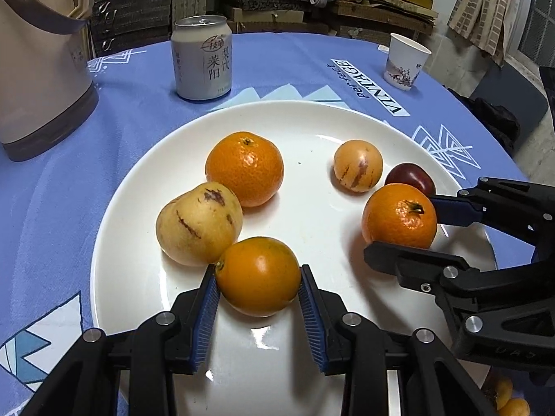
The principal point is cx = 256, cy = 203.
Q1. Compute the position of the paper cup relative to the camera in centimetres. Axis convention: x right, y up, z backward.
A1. (23.1, 23.5, -28.5)

